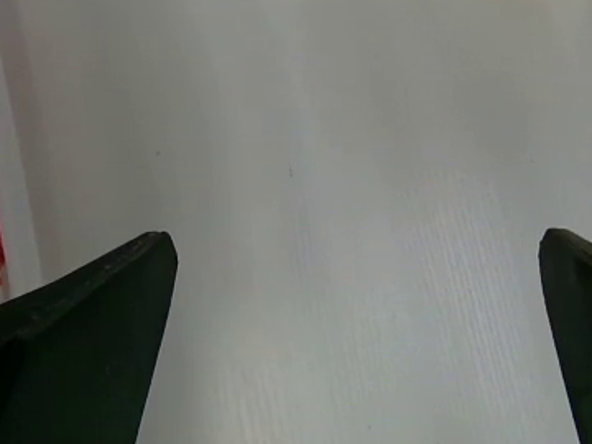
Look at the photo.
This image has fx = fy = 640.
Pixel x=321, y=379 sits 432 mm from the camera.
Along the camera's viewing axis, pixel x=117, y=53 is 419 mm out.
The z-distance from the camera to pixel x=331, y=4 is 440 mm.
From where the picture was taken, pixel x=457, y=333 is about 446 mm away.
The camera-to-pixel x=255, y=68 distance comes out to 431 mm.
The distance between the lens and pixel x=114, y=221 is 416 mm.
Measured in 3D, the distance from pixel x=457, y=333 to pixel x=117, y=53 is 296 mm.
